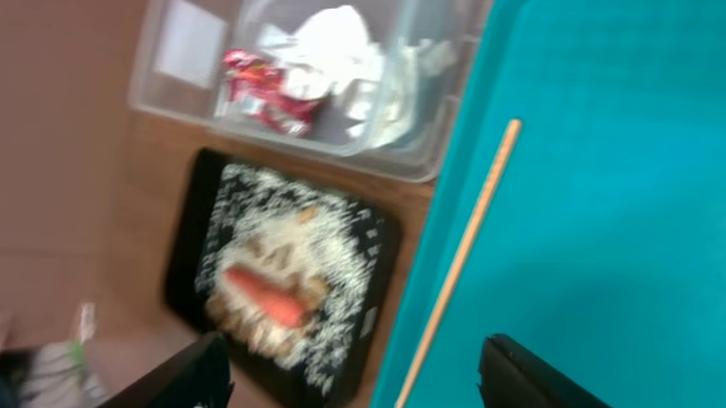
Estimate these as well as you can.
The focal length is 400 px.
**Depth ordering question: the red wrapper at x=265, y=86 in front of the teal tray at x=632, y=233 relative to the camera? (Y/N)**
N

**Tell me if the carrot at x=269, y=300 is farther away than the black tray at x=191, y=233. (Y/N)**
N

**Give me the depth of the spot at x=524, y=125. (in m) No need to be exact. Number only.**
0.28

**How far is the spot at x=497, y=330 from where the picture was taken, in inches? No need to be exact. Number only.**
11

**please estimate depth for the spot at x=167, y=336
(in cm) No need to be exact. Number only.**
51

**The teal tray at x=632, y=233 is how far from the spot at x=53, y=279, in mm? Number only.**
748

